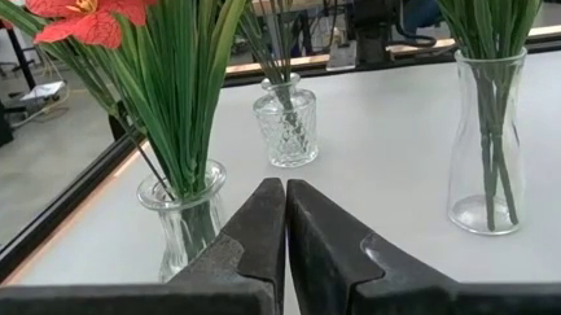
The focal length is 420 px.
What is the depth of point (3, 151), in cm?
329.4
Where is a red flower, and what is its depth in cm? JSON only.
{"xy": [87, 5], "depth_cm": 13.4}
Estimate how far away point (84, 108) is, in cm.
389.8
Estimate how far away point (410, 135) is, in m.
0.514
